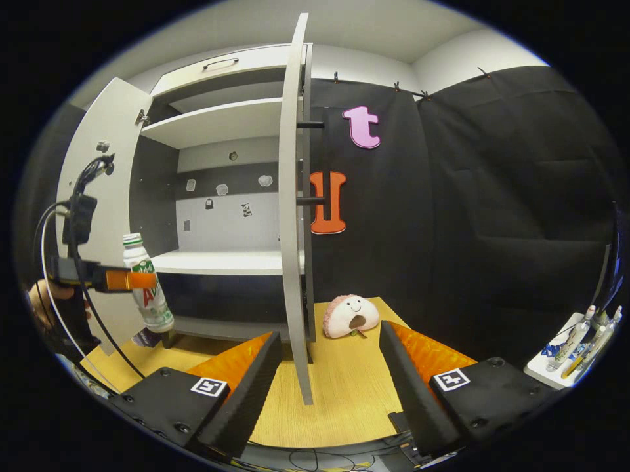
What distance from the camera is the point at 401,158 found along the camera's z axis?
3.183ft

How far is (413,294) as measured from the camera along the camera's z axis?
40.62 inches

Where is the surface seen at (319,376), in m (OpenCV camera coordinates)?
(0.009, 0.446, 0.464)

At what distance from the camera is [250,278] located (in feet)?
2.655

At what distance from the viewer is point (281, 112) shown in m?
0.174

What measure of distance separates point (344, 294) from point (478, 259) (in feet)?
2.280

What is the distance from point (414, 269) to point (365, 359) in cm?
65.9

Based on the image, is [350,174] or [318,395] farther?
[350,174]

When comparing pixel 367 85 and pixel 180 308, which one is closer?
pixel 180 308

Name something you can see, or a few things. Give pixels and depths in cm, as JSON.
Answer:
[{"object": "table", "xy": [349, 394], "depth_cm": 38.4}, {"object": "plush toy", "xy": [350, 314], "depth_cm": 66.7}]

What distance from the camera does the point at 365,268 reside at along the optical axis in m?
1.008

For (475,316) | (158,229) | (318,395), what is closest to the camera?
(318,395)

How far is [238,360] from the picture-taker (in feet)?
0.313

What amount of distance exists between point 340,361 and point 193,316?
1.643 ft

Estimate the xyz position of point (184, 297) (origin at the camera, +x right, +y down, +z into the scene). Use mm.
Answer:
(-529, 275, 697)

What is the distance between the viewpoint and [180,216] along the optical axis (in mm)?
709

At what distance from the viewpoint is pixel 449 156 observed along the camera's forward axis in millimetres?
865

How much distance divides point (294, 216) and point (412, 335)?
0.145m
